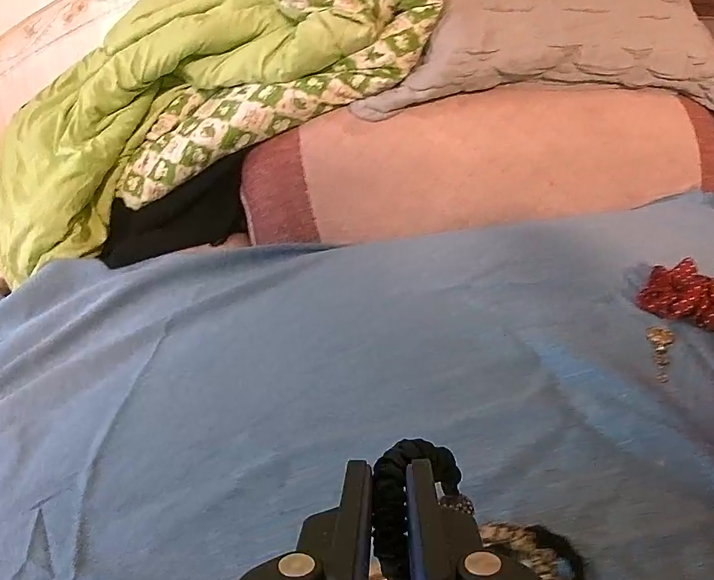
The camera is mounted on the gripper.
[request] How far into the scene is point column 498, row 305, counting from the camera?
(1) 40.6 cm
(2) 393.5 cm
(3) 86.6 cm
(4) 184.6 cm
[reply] 1
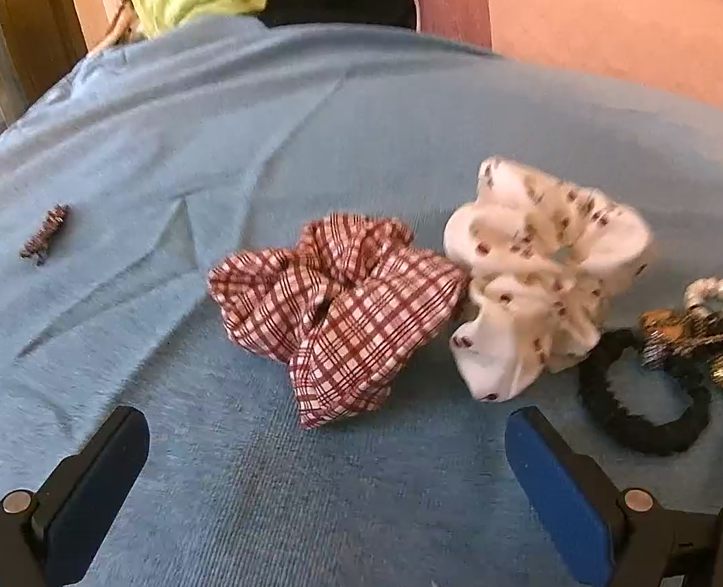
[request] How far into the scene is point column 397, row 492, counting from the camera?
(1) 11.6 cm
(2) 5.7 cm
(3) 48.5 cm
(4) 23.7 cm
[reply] 1
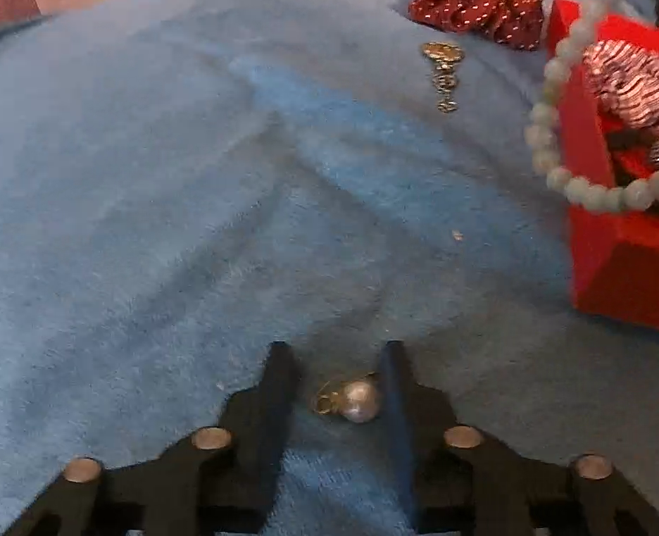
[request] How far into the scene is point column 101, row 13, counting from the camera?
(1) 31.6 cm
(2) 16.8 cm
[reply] 1
